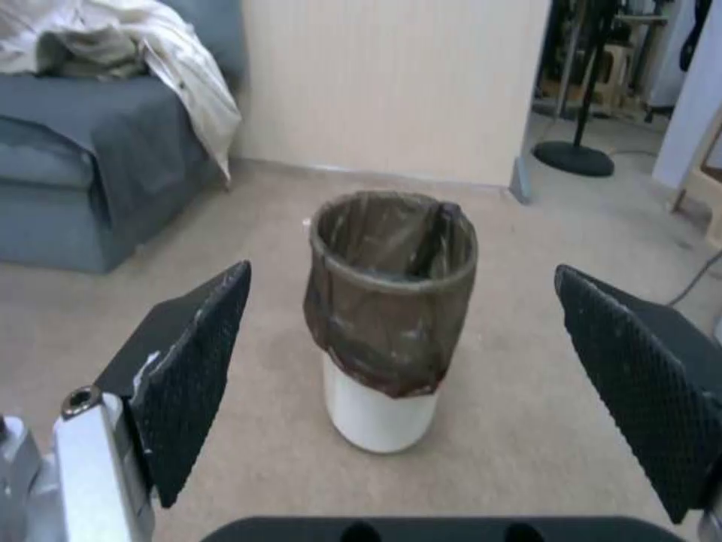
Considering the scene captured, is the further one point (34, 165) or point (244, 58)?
point (244, 58)

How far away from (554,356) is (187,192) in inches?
41.43

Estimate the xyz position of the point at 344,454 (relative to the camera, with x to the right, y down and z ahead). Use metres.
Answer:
(-0.024, 0.199, 0.550)

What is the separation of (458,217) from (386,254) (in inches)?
5.14

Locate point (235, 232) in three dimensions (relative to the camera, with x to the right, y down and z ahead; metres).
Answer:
(-0.353, -0.091, 1.041)

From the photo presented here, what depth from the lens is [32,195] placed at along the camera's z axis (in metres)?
0.77

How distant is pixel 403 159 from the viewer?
4.853 feet

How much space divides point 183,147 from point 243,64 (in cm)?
43.2

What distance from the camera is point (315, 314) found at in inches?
21.01

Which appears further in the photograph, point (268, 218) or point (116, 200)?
point (268, 218)

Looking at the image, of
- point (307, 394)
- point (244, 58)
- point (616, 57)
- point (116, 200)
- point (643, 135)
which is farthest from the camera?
point (616, 57)

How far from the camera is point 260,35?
1.32 metres

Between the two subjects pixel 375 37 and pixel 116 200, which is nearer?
pixel 116 200

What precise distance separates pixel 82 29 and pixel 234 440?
0.91 meters

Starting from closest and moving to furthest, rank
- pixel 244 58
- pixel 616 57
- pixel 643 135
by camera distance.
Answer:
pixel 244 58, pixel 643 135, pixel 616 57

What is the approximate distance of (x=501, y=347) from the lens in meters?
0.77

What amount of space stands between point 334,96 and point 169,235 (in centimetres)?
71.8

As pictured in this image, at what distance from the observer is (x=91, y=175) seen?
723 mm

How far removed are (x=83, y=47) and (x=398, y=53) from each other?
0.95 meters

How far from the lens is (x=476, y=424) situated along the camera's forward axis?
0.61 meters

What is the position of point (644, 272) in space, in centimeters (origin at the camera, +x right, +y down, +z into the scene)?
(83.3, -0.9, 107.8)

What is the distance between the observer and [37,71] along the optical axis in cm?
90.3

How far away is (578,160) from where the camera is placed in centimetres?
181.0
